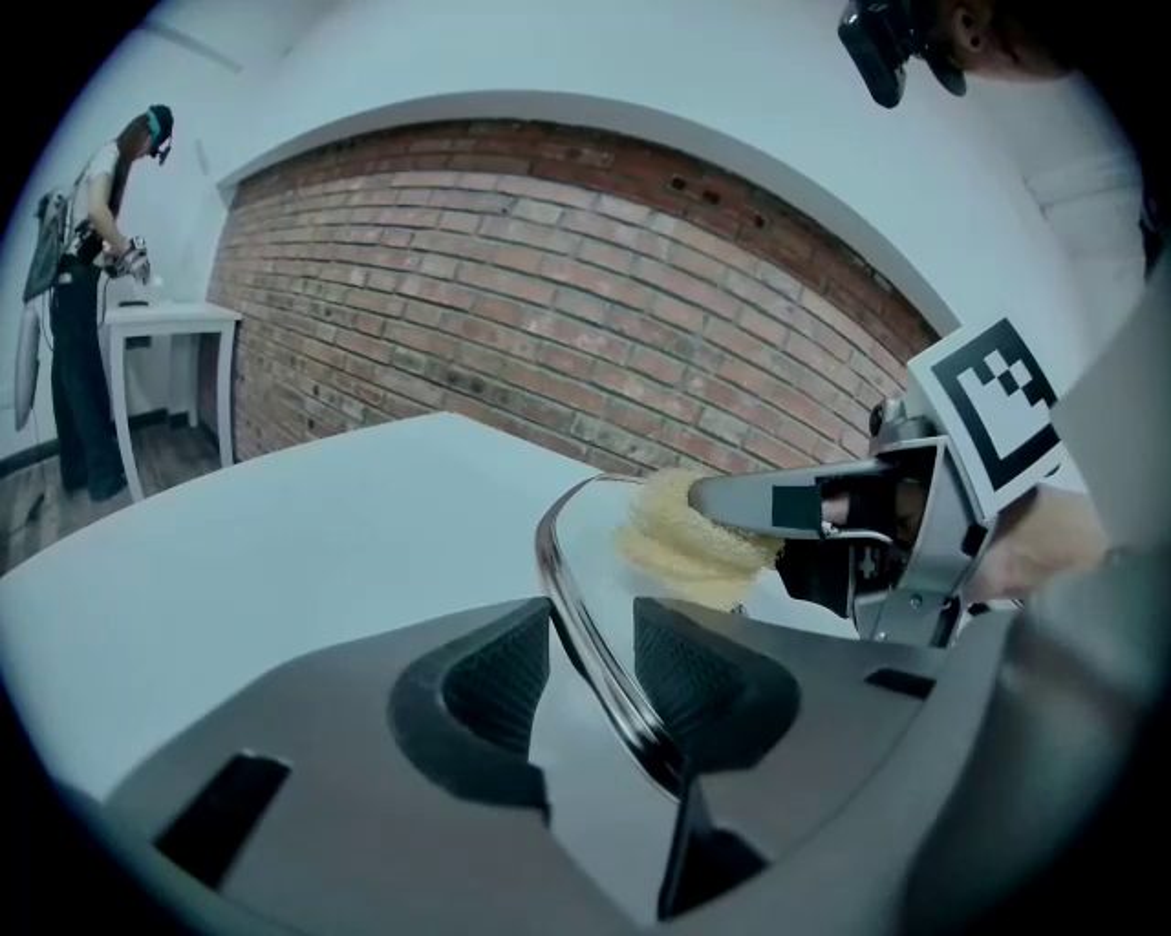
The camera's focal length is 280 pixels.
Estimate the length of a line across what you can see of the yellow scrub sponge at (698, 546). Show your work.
Real size ≈ 9.4 cm
Opposite edges: (637, 493), (747, 588)
Size in pixels = √((747 − 637)² + (588 − 493)²) = 145 px
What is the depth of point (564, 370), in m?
0.55
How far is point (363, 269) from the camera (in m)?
0.51
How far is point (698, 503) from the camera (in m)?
0.16
